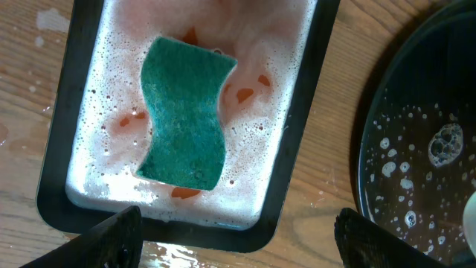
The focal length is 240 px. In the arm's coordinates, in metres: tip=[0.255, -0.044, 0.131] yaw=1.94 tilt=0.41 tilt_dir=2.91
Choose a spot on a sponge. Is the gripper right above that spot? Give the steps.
Sponge: at (183, 122)
Going straight down, the gripper lands at: (207, 159)
Gap right in the image ≈ -0.019 m
Gap up in the image ≈ 0.031 m
Image right, in the arm's axes = (cos(yaw), sin(yaw)) = (cos(1.94), sin(1.94)) = (-0.361, 0.933)
Image up, in the arm's axes = (-sin(yaw), cos(yaw)) = (-0.933, -0.361)
Move = gap right × image right + gap up × image up = -0.019 × (-0.361, 0.933) + 0.031 × (-0.933, -0.361) = (-0.022, -0.029) m
Target = tip + move = (0.255, -0.044) + (-0.022, -0.029) = (0.233, -0.073) m
Distance to move = √((-0.022)² + (-0.029)²) = 0.036 m
Lined up (within 0.02 m)? 0.036 ≥ 0.02, so no
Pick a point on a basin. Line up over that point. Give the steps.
Basin: at (60, 149)
Going straight down, the gripper lands at: (207, 159)
Gap right in the image ≈ -0.111 m
Gap up in the image ≈ 0.010 m
Image right, in the arm's axes = (cos(yaw), sin(yaw)) = (cos(1.94), sin(1.94)) = (-0.361, 0.933)
Image up, in the arm's axes = (-sin(yaw), cos(yaw)) = (-0.933, -0.361)
Move = gap right × image right + gap up × image up = -0.111 × (-0.361, 0.933) + 0.010 × (-0.933, -0.361) = (0.031, -0.107) m
Target = tip + move = (0.255, -0.044) + (0.031, -0.107) = (0.286, -0.151) m
Distance to move = √(0.031² + (-0.107)²) = 0.111 m
Already lined up (within 0.02 m)? 0.111 ≥ 0.02, so no
